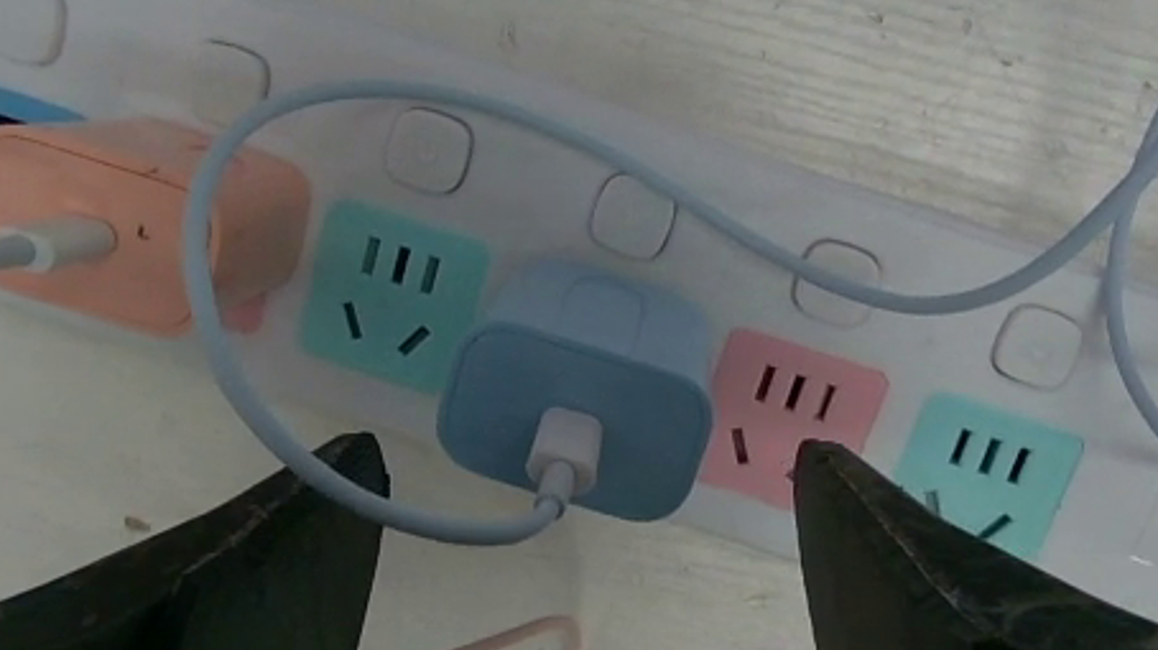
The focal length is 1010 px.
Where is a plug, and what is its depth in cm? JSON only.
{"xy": [580, 365], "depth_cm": 15.4}
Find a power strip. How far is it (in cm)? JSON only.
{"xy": [1001, 416], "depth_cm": 19.7}
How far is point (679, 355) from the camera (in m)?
0.161
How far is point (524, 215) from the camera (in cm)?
19.6
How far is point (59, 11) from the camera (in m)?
0.194
